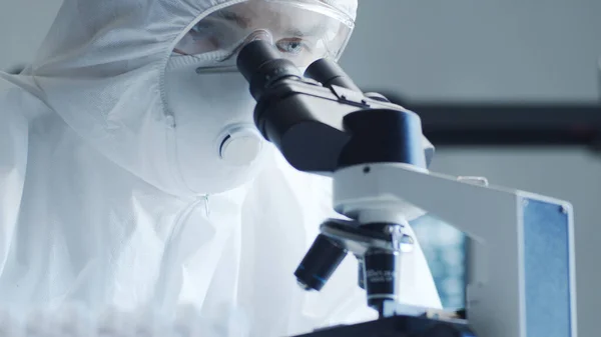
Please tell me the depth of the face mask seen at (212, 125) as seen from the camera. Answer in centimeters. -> 121.5cm
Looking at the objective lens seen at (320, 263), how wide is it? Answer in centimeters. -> 2.2cm
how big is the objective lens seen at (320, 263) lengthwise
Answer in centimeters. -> 3.9cm
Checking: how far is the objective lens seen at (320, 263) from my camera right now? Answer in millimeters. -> 1021mm
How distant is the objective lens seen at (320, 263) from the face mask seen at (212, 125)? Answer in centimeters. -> 23.6cm
